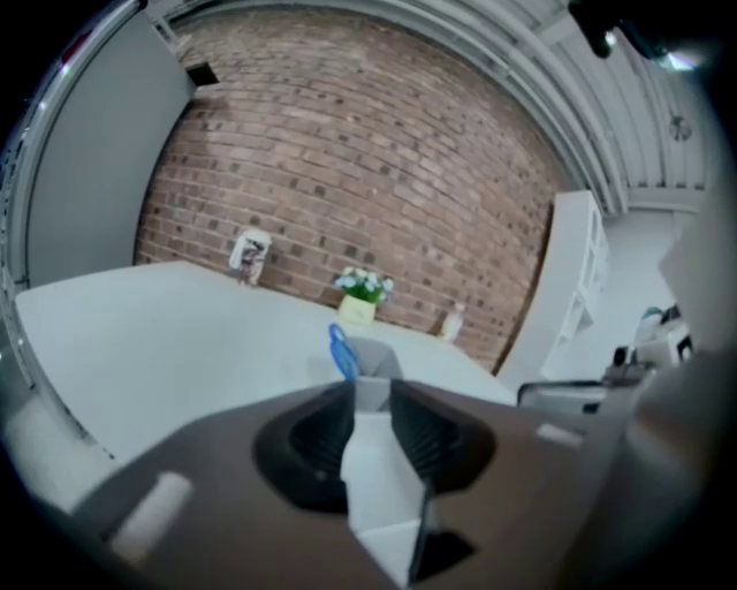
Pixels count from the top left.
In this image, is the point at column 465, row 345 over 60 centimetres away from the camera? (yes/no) yes
